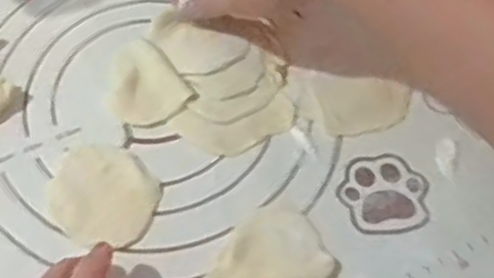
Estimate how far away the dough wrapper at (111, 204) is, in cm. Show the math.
Opposite edges: (47, 195), (161, 195)
Actual size ≈ 6.4 cm
Size in pixels = 161 - 47 = 114 px
Focal length ≈ 740 px
Depth = focal length · actual size / size in pixels = 740 · 6.4 / 114 = 41.5 cm
